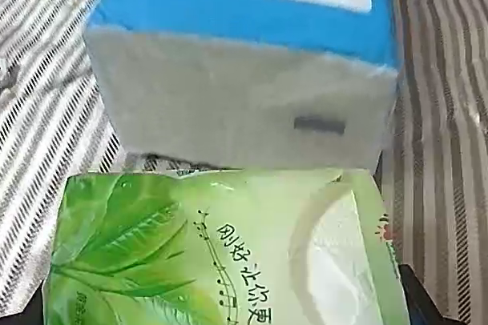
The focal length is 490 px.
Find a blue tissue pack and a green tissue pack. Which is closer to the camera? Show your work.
Blue tissue pack: pixel (243, 40), depth: about 12.5 cm
Green tissue pack: pixel (238, 300), depth: about 9.2 cm
Depths: 9.2 < 12.5
Closer to the camera: green tissue pack
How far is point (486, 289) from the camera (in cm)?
14.1
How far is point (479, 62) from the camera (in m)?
0.213
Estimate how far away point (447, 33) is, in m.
0.225
